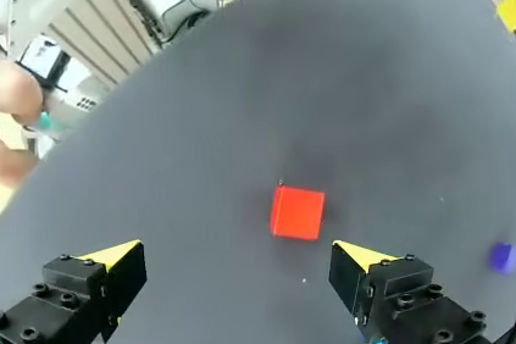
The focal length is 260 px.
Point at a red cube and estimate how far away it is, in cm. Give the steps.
Pixel: (297, 209)
Edges: (272, 209), (321, 216)
Span in the image = √((321 - 272)² + (216 - 209)²) = 49 px
Real span ≈ 3.1 cm
Depth = focal length · real span / span in the image = 260 · 3.1 / 49 = 16.4 cm
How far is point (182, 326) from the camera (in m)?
0.172
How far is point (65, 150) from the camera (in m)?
0.190
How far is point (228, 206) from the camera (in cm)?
18.4
